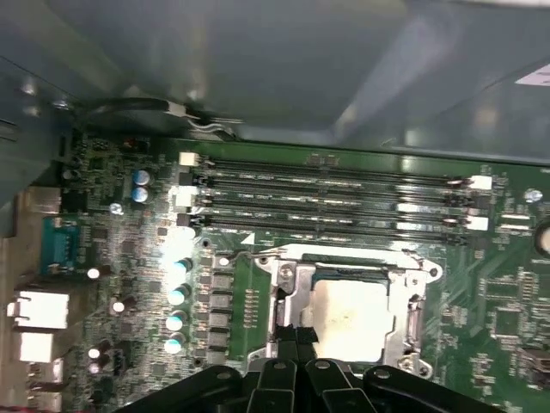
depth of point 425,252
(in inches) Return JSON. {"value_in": 7.5}
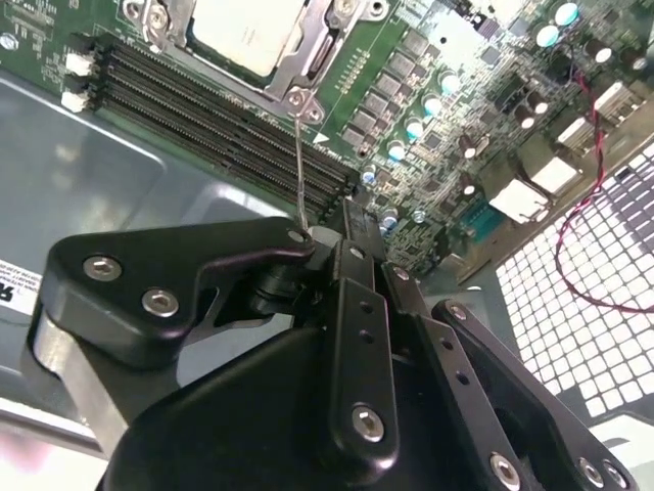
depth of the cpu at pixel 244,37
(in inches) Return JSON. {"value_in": 7.1}
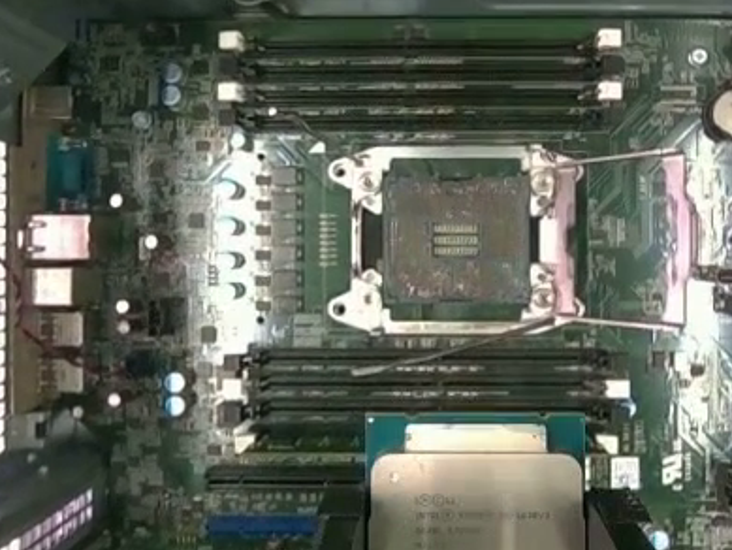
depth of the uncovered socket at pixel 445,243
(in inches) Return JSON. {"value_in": 11.8}
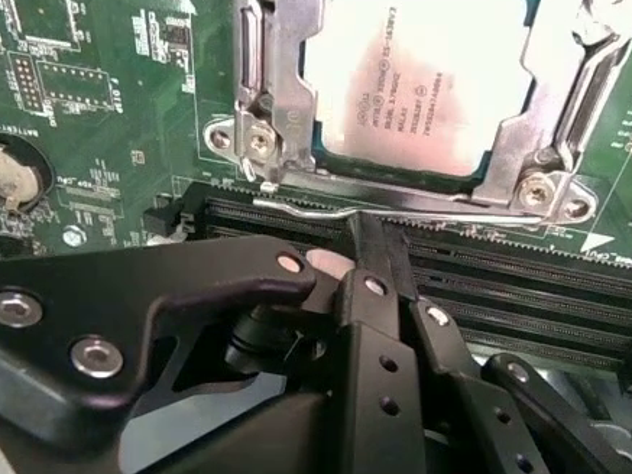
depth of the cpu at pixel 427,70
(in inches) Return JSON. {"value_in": 5.0}
